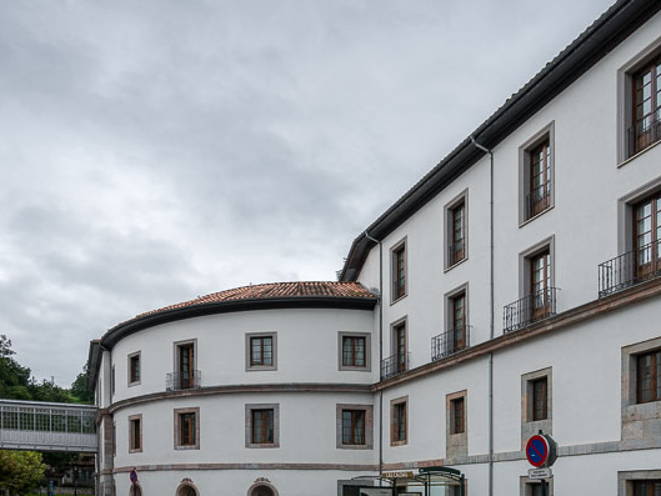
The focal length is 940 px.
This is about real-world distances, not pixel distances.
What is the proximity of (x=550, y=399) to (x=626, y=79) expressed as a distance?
8366 mm

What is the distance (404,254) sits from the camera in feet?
121

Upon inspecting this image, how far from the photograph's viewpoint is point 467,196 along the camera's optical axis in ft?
100

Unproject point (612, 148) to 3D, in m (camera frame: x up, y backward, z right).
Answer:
(2.40, -22.18, 6.78)

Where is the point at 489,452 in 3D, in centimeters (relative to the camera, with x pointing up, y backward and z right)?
(-611, -2751, 474)

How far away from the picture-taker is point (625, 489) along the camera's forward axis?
20319 mm

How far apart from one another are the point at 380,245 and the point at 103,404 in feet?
71.5

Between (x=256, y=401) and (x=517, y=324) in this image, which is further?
(x=256, y=401)

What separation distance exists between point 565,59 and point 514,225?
541cm

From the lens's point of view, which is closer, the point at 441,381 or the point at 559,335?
the point at 559,335

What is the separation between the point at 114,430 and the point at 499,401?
26.8 m

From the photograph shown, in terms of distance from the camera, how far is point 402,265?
1462 inches

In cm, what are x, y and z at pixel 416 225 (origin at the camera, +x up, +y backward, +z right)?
(84, -3535, 328)

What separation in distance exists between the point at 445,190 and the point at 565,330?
398 inches

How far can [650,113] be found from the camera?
21.2 meters

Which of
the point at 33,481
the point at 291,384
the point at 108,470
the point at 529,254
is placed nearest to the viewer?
the point at 529,254

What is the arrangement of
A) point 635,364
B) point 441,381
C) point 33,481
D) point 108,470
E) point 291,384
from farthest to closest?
point 33,481 > point 108,470 > point 291,384 > point 441,381 > point 635,364

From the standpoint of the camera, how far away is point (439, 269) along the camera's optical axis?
32640mm

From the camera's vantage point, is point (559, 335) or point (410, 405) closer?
point (559, 335)

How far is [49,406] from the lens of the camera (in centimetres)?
5595

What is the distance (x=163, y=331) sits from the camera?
4337 centimetres

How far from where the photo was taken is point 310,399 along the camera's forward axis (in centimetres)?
3918

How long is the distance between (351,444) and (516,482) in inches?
552
